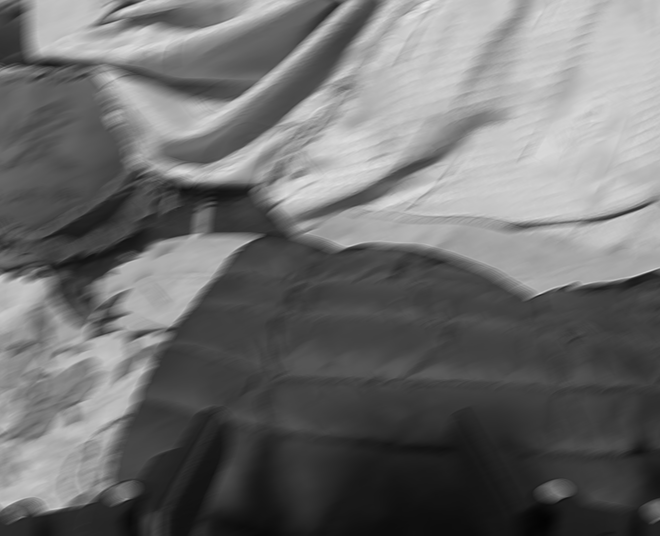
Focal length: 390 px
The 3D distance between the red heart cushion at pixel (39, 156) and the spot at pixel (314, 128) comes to 38.6 cm.
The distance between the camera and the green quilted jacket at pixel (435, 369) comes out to 17.6 cm.
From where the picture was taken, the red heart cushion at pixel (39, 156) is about 41.2 cm away.
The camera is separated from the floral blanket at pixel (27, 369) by 33.8 cm.
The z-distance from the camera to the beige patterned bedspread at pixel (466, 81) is 41.1 cm.
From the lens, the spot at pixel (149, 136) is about 47.4 cm away.
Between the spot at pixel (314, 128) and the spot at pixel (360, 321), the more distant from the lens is the spot at pixel (314, 128).
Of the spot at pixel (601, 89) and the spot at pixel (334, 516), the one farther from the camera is the spot at pixel (601, 89).
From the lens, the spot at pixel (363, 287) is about 24.2 cm away.
